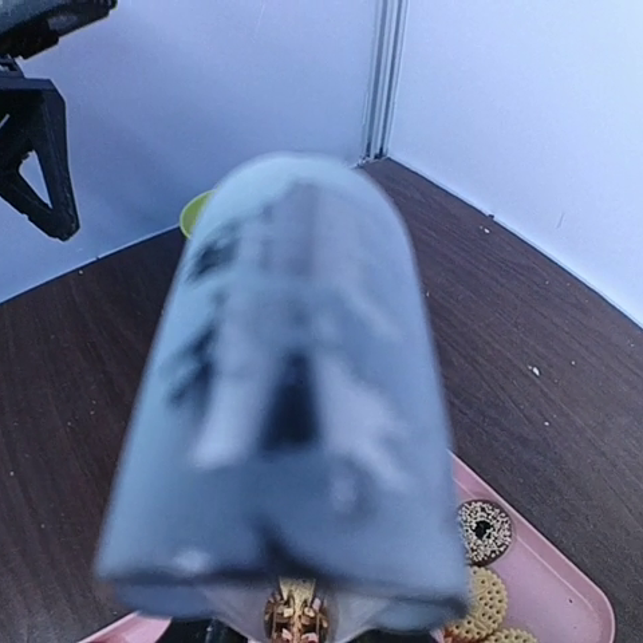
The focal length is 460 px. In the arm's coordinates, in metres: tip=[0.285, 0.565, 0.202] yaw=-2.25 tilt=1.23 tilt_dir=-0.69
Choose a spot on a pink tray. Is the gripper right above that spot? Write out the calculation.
Pink tray: pixel (556, 603)
Spot straight below the gripper: below the picture
Error right in the picture ≈ 0.175 m
Error up in the picture ≈ 0.003 m
Picture right, in the arm's axes = (cos(yaw), sin(yaw)) = (cos(-2.25), sin(-2.25)) = (-0.628, -0.778)
Picture up, in the arm's axes = (-sin(yaw), cos(yaw)) = (0.778, -0.628)
Move = error right × picture right + error up × picture up = 0.175 × (-0.628, -0.778) + 0.003 × (0.778, -0.628) = (-0.108, -0.138) m
New position = tip + move = (0.285, 0.565) + (-0.108, -0.138) = (0.177, 0.427) m
Distance to move = √((-0.108)² + (-0.138)²) = 0.175 m
Lined up (within 0.02 m)? 0.175 ≥ 0.02, so no
